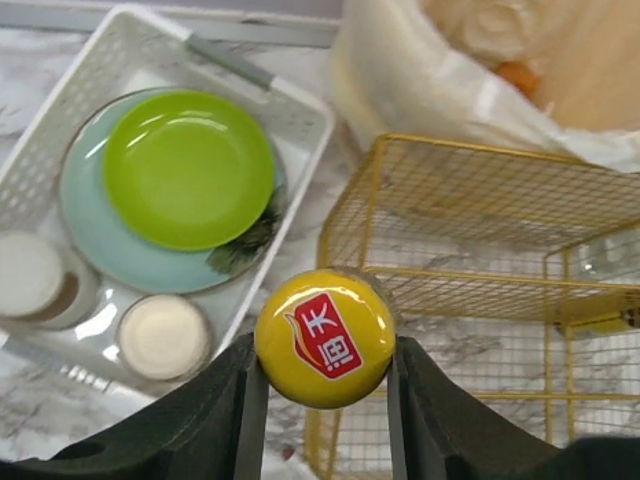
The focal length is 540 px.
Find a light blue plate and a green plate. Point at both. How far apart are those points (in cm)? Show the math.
Light blue plate: at (154, 269), depth: about 48.2 cm
Green plate: at (188, 157), depth: about 50.2 cm
Difference in the image plane: about 10.9 cm
Depth difference = 50.2 - 48.2 = 2.0 cm
Total distance = sqrt(difference in the image plane^2 + depth difference^2) = sqrt(10.9^2 + 2.0^2) = 11.1 cm
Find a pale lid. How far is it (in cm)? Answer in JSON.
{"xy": [14, 272], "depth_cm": 39.2}
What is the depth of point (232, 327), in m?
0.426
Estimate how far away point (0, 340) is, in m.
0.387
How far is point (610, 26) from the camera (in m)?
0.441
